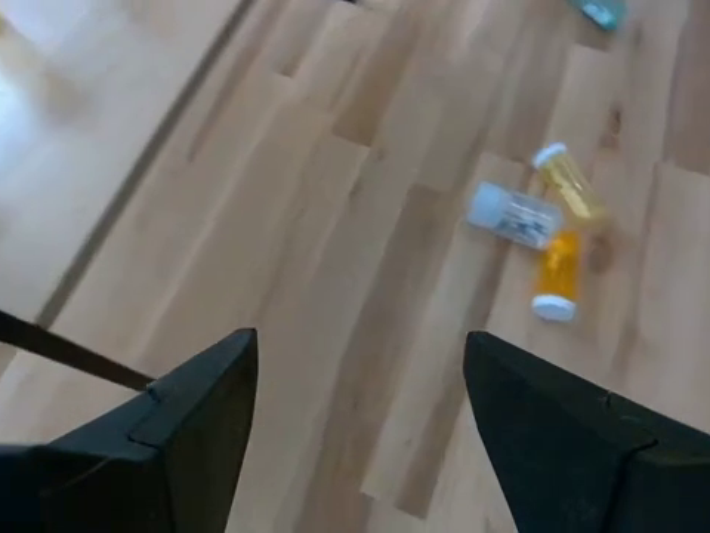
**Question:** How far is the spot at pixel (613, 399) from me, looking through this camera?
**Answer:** Looks like 7.5 cm.

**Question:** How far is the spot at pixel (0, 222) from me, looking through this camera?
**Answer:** Looks like 21.2 cm.

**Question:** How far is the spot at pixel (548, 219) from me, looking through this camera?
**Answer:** Looks like 35.8 cm.

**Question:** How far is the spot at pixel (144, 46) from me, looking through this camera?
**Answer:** Looks like 25.3 cm.

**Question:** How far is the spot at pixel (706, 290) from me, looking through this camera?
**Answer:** Looks like 36.3 cm.

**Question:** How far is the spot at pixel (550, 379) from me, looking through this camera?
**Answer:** Looks like 8.2 cm.

